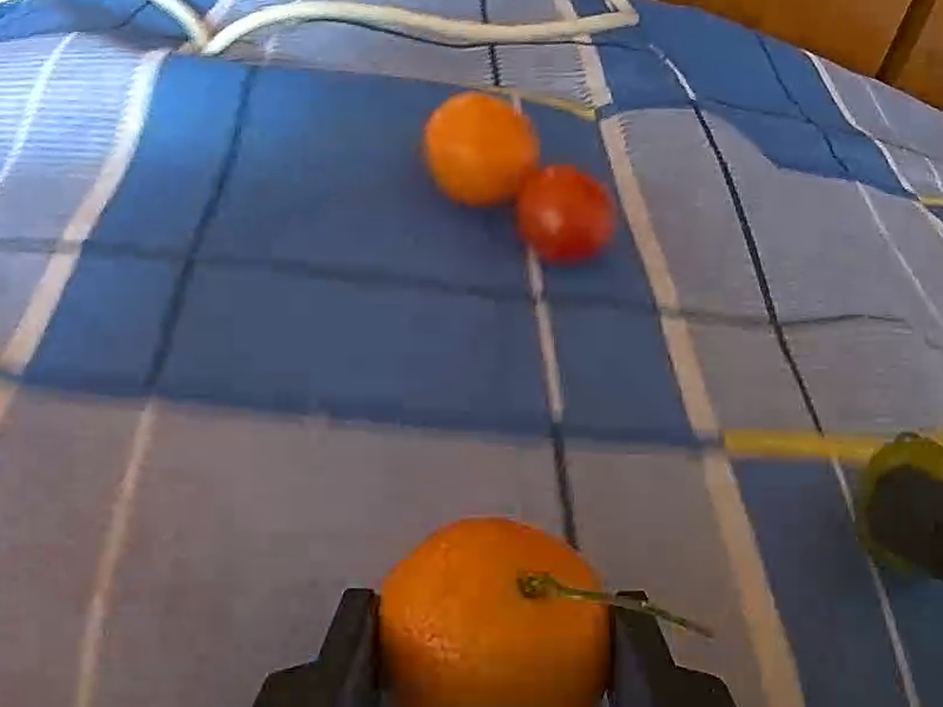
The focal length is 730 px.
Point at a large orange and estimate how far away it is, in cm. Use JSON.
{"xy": [487, 669], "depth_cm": 10.0}
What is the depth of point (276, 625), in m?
0.124
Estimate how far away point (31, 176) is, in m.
0.185
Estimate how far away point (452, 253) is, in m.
0.200
